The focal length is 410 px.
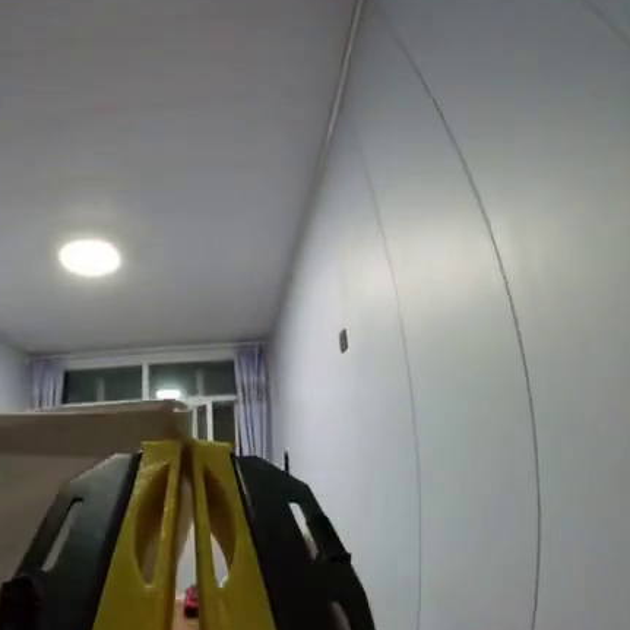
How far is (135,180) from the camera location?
201.9 centimetres

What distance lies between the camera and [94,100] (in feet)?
4.79

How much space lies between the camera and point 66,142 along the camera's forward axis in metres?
1.64

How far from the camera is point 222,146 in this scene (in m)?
1.95

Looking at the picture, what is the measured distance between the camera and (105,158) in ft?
6.02

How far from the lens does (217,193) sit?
224.5 cm

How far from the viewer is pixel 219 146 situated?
1.94 meters

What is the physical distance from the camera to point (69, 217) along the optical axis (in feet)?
6.94

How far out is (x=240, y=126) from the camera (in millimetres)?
1836
